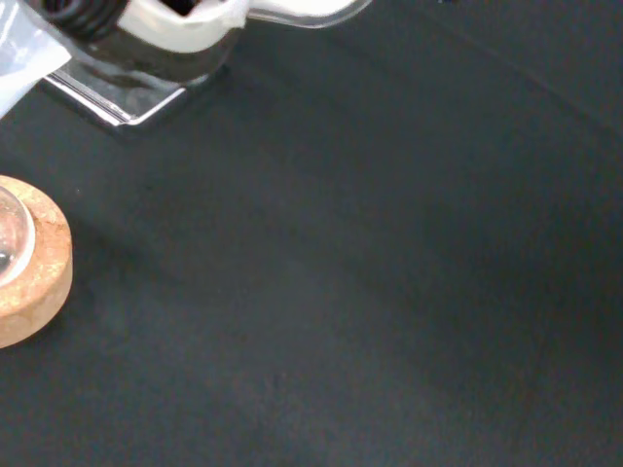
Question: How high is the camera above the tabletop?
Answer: 27.1 cm

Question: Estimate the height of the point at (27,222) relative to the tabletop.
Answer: 3.7 cm

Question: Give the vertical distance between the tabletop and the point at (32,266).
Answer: 3.0 cm

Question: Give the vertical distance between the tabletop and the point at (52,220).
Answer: 2.9 cm

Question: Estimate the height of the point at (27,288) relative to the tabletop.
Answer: 2.9 cm

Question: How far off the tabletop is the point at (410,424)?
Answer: 0.0 cm

